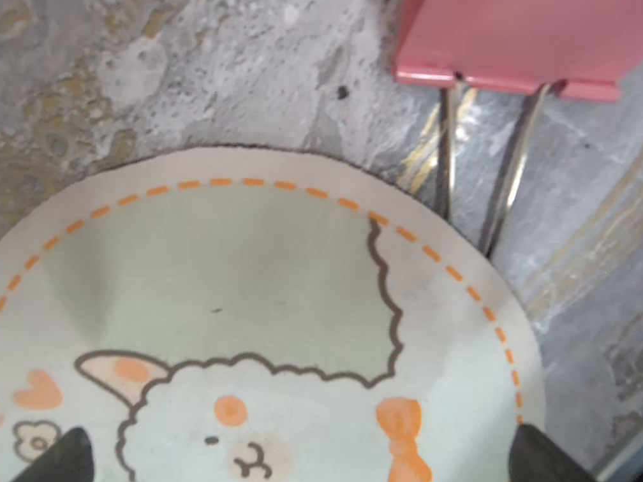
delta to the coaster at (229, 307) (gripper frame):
left 22 millimeters, up 13 millimeters, forward 31 millimeters
